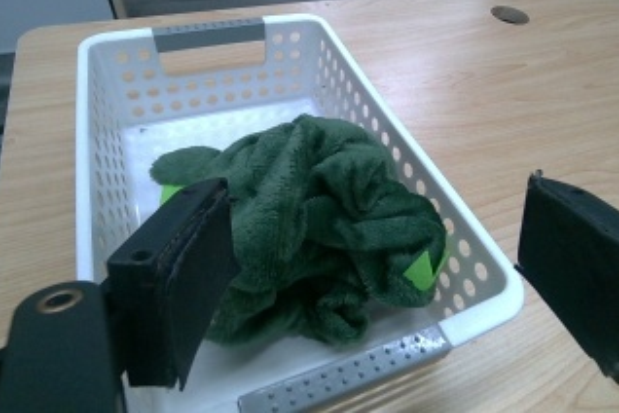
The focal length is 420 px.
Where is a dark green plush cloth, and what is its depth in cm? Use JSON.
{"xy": [333, 230], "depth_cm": 20.3}
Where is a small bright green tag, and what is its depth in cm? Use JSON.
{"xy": [419, 271], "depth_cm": 20.3}
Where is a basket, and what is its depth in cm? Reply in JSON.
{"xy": [156, 108], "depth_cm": 32.5}
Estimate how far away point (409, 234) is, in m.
0.21
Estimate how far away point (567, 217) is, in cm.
8.3
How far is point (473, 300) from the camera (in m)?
0.21
